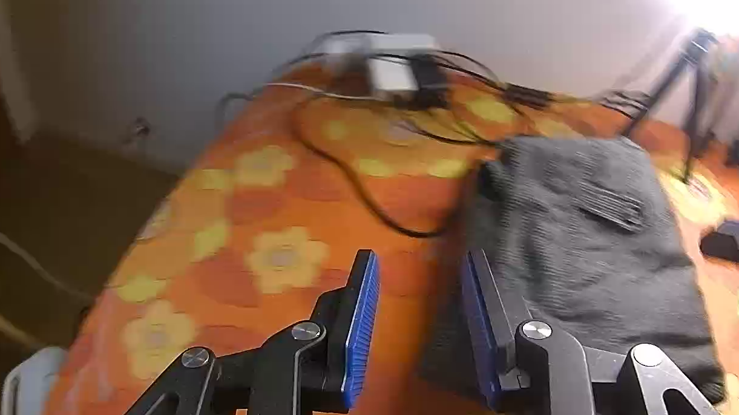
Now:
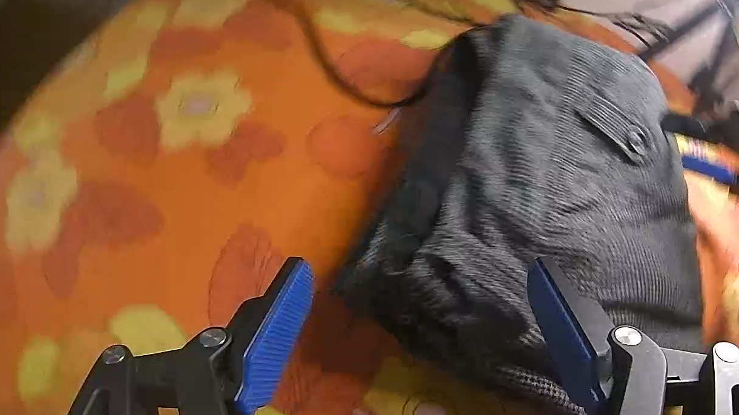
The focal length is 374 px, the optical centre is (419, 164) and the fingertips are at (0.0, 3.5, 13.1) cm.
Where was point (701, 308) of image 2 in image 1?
[708, 330]
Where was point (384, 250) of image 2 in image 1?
[451, 343]
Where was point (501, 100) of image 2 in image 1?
[518, 215]
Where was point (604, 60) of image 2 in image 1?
[597, 155]
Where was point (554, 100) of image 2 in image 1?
[561, 204]
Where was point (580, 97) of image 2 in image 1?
[581, 194]
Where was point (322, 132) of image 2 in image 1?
[386, 267]
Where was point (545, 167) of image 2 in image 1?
[559, 259]
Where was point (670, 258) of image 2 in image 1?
[675, 296]
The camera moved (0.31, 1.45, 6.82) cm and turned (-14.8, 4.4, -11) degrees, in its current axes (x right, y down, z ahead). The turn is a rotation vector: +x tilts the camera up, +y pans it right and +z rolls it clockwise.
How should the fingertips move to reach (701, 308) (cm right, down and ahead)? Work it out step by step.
Match in image 1: (708, 330)
Lens distortion: significant, but it mostly cancels in the depth
Without the rotation = (708, 330) rotated by (14.8, -4.4, 11) degrees = (620, 261)
Parallax in x = 620 - 701 = -81 px
Pixels from centre = 620 - 419 = 201 px
Depth = (focal length · move right - pixels from centre · move ahead) / parallax = (374 · 0.31 - 201 · 6.82) / (-81) = (115.94 - 1370.82) / (-81) = -1254.88 / (-81) = 15.5 cm
Right of the camera ≈ 15.9 cm
Down from the camera ≈ 8.2 cm
Offset = (right, down, depth) - fingertips = (15.9, 8.2, 15.5) - (0.0, 3.5, 13.1) = (15.9, 4.7, 2.4) cm
Would the fingertips close on that exact spot? no
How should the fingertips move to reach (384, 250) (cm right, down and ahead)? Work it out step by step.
Match in image 1: (451, 343)
Lens distortion: too large to triangulate
Depth ≈ 14.0 cm
Right of the camera = (x - centre x) · depth / focal length = (384 - 419) · 14.0 / 374 = -1.3 cm
Down from the camera = (y - centre y) · depth / focal length = (250 - 164) · 14.0 / 374 = 3.2 cm
Offset = (right, down, depth) - fingertips = (-1.3, 3.2, 14.0) - (0.0, 3.5, 13.1) = (-1.3, -0.3, 0.9) cm
Would the fingertips close on that exact spot? maybe
